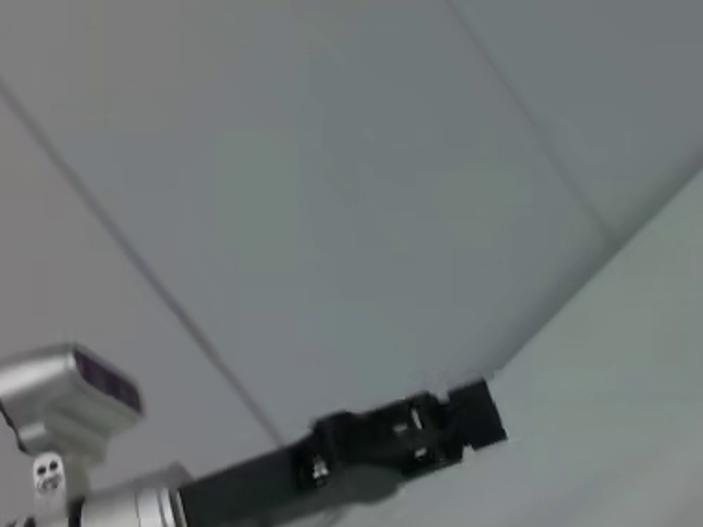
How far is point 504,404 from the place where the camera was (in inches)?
36.05

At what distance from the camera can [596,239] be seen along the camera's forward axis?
1.074m

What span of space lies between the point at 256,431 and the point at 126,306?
0.488ft

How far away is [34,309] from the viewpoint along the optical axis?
0.869m

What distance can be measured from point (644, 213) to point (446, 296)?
0.238 m

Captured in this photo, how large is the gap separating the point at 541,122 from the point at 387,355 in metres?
0.271

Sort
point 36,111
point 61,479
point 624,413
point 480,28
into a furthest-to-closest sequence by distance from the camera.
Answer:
point 480,28, point 36,111, point 624,413, point 61,479

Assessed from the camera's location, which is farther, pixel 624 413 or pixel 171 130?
pixel 171 130

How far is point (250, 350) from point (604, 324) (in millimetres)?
294

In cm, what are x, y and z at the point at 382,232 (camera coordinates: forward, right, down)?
(98.5, 2.7, -2.8)

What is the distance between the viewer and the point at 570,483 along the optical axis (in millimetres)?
723

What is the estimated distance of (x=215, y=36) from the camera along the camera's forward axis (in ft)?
3.059

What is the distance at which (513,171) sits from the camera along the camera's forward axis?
1.040 m

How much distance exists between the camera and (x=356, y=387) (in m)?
0.970

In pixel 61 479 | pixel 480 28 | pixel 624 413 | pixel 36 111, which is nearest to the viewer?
pixel 61 479

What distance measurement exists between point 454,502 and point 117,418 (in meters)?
0.312

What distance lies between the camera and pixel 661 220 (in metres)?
1.057

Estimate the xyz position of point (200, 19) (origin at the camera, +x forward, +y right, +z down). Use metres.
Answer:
(0.928, -0.124, -0.201)

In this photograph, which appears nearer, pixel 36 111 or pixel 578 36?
pixel 36 111

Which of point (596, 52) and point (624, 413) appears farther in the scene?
point (596, 52)

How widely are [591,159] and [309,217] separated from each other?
11.77 inches

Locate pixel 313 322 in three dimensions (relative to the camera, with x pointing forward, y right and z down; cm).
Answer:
(95.7, -3.2, 5.0)

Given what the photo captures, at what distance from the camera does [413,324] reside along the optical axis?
3.257 feet
